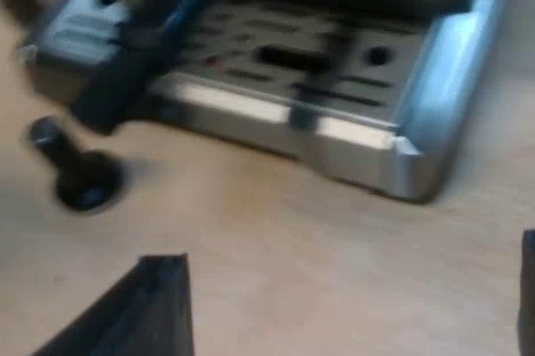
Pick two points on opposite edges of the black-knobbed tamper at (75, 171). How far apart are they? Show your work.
Physical span ≈ 6.9 cm
Endpoints: (32, 145), (115, 197)
Apparent span = sqrt((115 - 32)^2 + (197 - 145)^2) = 98 px
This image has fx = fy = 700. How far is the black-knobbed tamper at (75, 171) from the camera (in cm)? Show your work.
Depth = focal length * physical span / apparent span = 700 * 6.9 / 98 = 49.3 cm
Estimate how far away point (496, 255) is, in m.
0.425
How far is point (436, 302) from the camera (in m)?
0.413
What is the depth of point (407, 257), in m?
0.433
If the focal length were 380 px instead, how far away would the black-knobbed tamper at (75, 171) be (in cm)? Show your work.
Depth = focal length * physical span / apparent span = 380 * 6.9 / 98 = 26.8 cm
